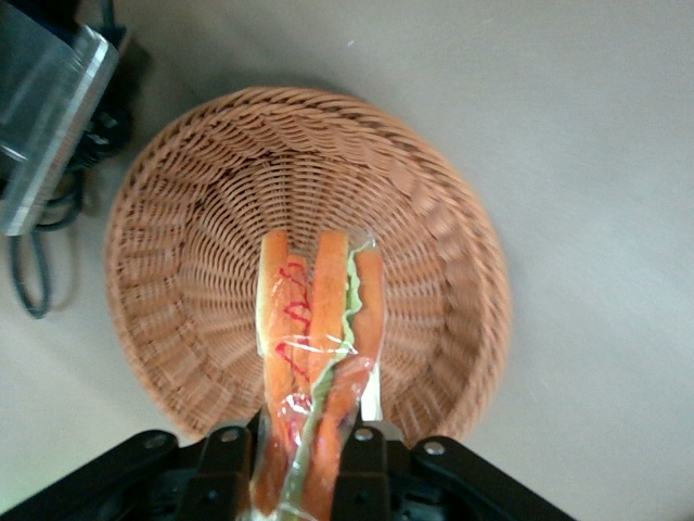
farther from camera: the spot at pixel (287, 136) or the sandwich at pixel (315, 357)?
Answer: The spot at pixel (287, 136).
how far apart the sandwich at pixel (315, 357) and the basket weave at pixel (206, 217)
Give it in m.
Answer: 0.233 m.
please estimate depth for the basket weave at pixel (206, 217)
Give it in m.
Answer: 0.329 m.
